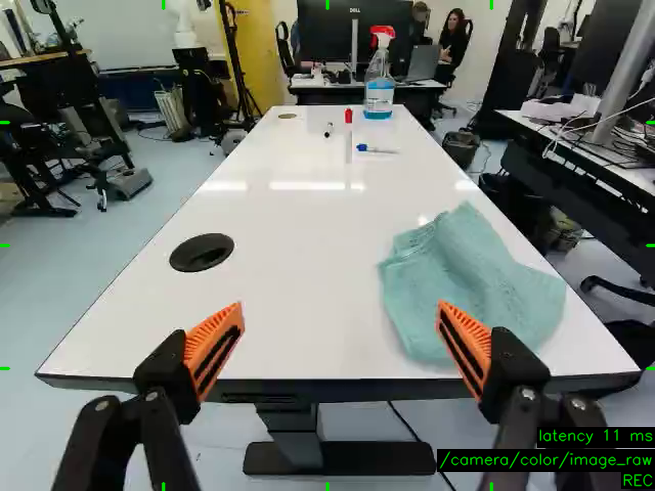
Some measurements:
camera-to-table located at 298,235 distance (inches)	15.4
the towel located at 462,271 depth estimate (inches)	10.8
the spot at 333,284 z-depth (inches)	12.4
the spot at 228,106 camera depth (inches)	131.5
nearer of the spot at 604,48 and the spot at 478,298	spot at 478,298
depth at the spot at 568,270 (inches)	55.5
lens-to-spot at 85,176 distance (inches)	93.5
